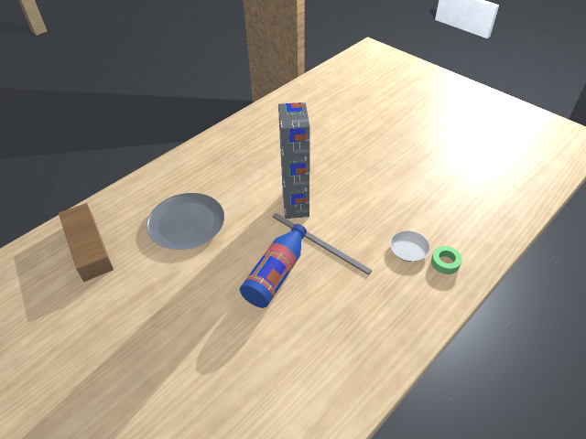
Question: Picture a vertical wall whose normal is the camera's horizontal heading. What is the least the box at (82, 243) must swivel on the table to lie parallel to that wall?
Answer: 61 deg

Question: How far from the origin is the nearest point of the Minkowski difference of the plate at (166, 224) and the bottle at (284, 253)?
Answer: 4.9 inches

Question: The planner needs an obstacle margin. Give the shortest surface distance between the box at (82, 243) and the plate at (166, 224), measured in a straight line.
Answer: 3.5 inches

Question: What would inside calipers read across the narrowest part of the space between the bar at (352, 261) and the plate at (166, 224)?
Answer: 4.0 inches

